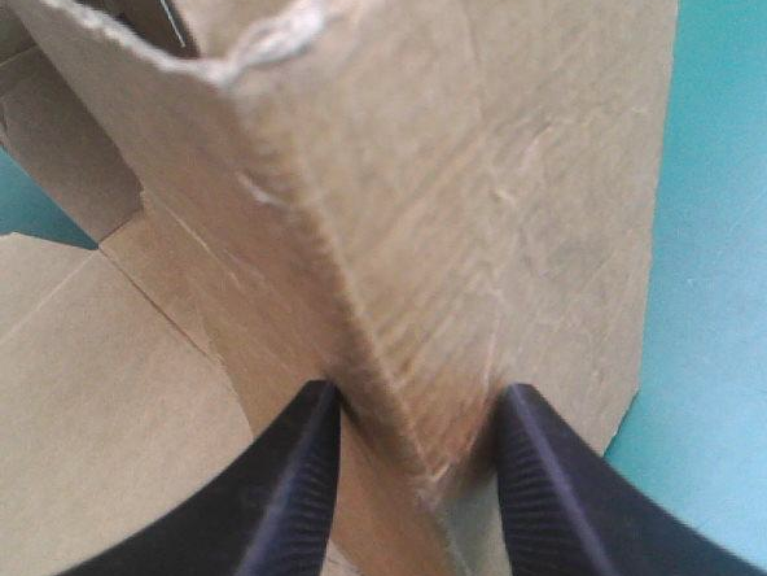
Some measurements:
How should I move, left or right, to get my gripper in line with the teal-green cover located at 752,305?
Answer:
right
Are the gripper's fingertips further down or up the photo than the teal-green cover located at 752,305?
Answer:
down
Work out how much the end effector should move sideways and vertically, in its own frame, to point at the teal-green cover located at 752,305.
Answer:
right 4.5 inches; down 0.8 inches
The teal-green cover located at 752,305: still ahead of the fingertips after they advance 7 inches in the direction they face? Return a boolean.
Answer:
false
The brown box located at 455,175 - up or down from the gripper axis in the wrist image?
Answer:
up
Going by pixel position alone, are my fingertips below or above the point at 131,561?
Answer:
above
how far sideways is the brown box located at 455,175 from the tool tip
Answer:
right 0.2 inches
